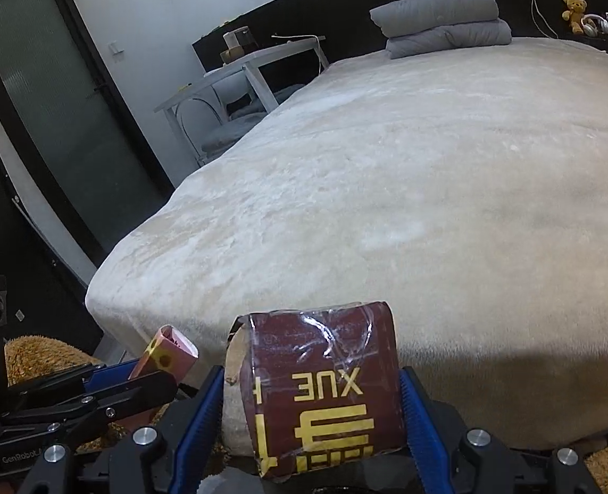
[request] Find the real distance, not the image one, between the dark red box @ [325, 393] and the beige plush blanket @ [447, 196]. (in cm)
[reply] About 24.9 centimetres
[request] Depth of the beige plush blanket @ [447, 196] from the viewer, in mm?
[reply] About 286 millimetres
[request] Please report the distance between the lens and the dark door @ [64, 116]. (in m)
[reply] About 1.239 metres
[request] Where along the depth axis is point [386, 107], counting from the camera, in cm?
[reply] About 56.2 centimetres
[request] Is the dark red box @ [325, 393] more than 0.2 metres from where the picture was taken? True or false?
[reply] False
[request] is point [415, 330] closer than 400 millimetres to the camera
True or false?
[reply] True
